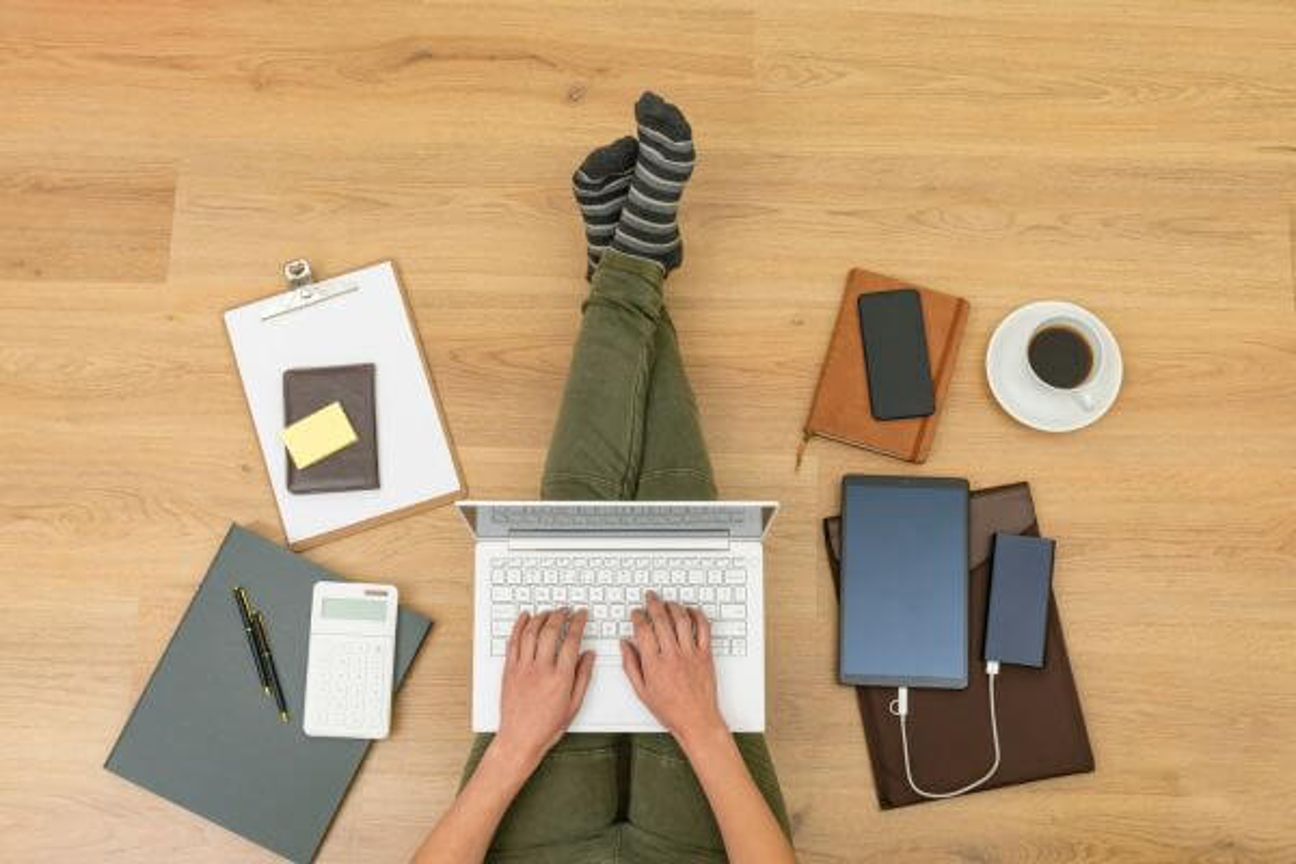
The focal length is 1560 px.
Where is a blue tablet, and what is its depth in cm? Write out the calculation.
Location: (903, 582)
Opposite edges: (903, 478), (906, 685)
Size in the image = sqrt((906 - 903)^2 + (685 - 478)^2) = 207 px
Actual size ≈ 23.3 cm
Distance = focal length * actual size / size in the image = 1560 * 23.3 / 207 = 175.6 cm
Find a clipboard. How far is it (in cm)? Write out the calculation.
Location: (396, 389)
Opposite edges: (297, 260), (394, 519)
Size in the image = sqrt((394 - 297)^2 + (519 - 260)^2) = 277 px
Actual size ≈ 32.8 cm
Distance = focal length * actual size / size in the image = 1560 * 32.8 / 277 = 184.7 cm
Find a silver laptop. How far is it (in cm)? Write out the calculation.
Location: (618, 586)
Opposite edges: (476, 582), (763, 603)
Size in the image = sqrt((763 - 476)^2 + (603 - 582)^2) = 288 px
Actual size ≈ 31.6 cm
Distance = focal length * actual size / size in the image = 1560 * 31.6 / 288 = 171.2 cm
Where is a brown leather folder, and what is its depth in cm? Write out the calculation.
Location: (966, 713)
Opposite edges: (966, 783), (1005, 489)
Size in the image = sqrt((1005 - 966)^2 + (783 - 489)^2) = 297 px
Actual size ≈ 33.0 cm
Distance = focal length * actual size / size in the image = 1560 * 33.0 / 297 = 173.3 cm
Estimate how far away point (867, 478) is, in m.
1.777
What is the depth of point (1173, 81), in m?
1.920
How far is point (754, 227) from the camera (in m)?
1.887
